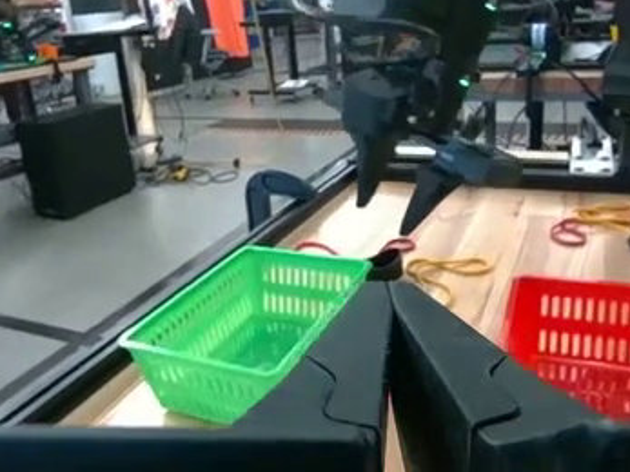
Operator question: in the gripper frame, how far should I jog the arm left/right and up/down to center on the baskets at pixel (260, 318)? 7.3 cm to the left, then 18.8 cm down.
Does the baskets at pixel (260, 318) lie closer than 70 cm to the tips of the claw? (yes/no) Yes.
